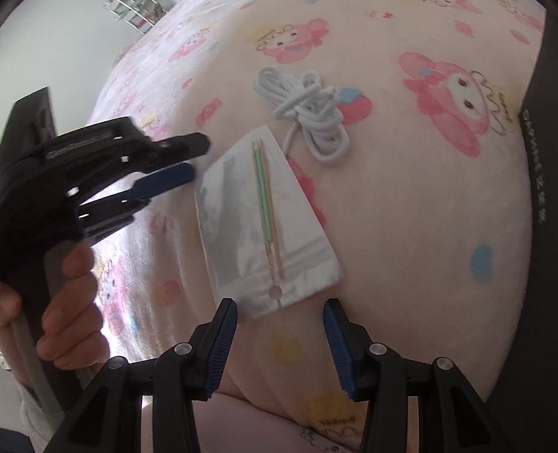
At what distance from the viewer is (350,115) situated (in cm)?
13.1

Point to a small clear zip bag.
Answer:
[262,226]

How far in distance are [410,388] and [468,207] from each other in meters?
0.09

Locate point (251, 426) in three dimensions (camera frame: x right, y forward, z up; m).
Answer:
(-0.017, 0.107, -0.125)

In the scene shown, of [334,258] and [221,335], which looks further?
[334,258]

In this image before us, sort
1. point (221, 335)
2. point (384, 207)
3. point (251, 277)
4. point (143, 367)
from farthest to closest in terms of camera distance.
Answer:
1. point (251, 277)
2. point (384, 207)
3. point (221, 335)
4. point (143, 367)

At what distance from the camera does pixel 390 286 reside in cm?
10.0

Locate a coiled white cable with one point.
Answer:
(310, 114)

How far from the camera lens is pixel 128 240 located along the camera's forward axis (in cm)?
20.5

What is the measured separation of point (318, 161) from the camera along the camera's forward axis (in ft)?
0.43

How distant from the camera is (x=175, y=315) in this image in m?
0.15

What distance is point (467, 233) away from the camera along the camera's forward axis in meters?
0.09

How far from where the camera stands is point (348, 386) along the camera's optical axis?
65mm

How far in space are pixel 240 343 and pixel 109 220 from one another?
13.5 centimetres

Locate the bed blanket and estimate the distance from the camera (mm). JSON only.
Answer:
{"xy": [417, 219], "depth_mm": 102}

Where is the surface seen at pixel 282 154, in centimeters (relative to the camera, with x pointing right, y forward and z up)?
(0.2, 14.4, 4.5)

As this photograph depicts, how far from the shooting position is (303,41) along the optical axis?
17.5cm

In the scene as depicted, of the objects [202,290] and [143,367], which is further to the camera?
[202,290]

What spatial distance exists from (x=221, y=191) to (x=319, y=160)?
0.07 metres

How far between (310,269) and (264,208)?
46 mm
